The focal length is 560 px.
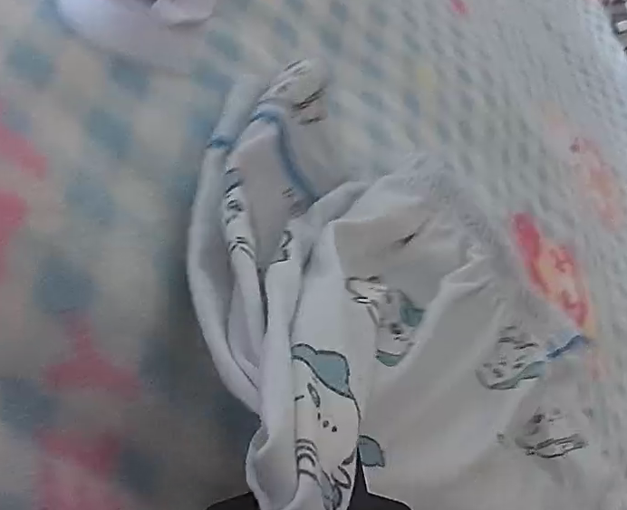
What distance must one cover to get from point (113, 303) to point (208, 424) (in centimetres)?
4.0

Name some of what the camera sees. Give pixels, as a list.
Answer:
- printed white shorts [386, 343]

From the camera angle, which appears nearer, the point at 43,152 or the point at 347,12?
the point at 43,152

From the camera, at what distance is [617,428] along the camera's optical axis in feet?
1.22

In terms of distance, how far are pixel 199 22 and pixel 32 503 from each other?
0.18 metres

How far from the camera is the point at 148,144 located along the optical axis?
163mm

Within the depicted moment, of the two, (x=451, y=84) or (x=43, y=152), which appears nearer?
(x=43, y=152)

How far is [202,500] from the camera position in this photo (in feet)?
0.42

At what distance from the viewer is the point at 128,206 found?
147 millimetres

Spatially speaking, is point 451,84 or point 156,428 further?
point 451,84

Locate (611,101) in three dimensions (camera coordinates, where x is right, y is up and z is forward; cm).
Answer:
(47.4, 25.6, 78.8)

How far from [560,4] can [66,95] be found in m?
1.02

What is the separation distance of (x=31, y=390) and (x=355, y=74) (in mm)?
238

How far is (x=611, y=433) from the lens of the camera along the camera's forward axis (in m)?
0.36

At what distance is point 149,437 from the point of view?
126 millimetres

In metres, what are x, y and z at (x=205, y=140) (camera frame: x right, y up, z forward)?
(-0.036, 0.039, 0.186)

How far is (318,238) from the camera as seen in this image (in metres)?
0.15

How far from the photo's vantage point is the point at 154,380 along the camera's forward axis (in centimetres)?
13.4
